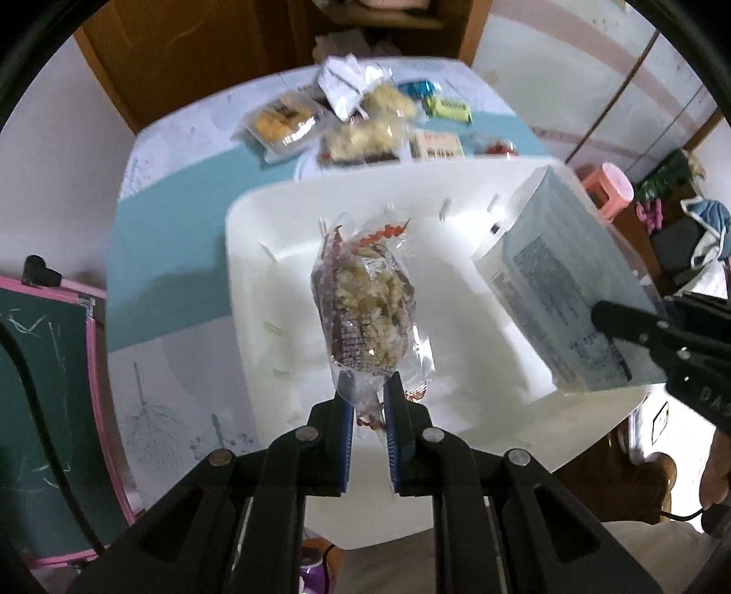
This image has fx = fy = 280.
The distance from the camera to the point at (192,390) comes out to 227mm.
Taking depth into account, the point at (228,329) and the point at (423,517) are 226mm apart.
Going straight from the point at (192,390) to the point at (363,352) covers 216mm.
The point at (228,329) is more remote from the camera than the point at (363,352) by 140mm.
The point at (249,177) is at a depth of 287mm.
